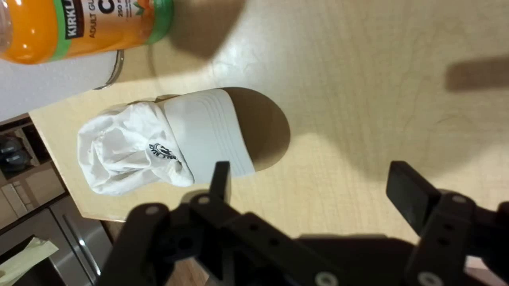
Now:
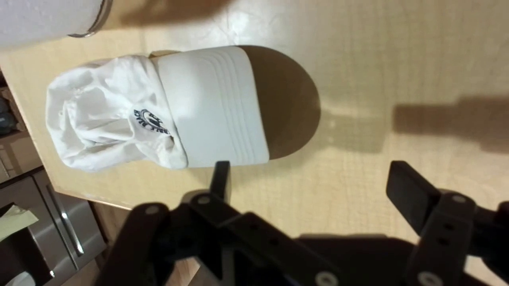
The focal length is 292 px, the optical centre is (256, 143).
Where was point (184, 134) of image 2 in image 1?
[189, 159]
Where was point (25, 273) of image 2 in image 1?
out of view
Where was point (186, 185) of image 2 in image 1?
hidden
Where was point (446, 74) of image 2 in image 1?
[371, 98]
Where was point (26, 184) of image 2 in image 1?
[43, 216]
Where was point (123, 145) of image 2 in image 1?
[142, 172]
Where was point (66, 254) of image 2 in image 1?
[86, 280]
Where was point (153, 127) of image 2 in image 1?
[164, 155]
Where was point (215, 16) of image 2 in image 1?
[203, 68]
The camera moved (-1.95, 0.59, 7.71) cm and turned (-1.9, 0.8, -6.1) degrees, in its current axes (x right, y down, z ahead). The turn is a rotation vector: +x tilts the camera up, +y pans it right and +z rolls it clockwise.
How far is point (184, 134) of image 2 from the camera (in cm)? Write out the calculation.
Same point in image 1: (189, 159)
Lens distortion: small
Corrected for the turn = (189, 159) rotated by (1.9, -0.8, 6.1) degrees = (184, 142)
Shift in y = 142 − 134 = 8 px, too small to triangulate
Estimated depth ≈ 24.1 cm
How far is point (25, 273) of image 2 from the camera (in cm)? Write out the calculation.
Same point in image 1: out of view, so can't triangulate
Estimated depth ≈ 166.7 cm
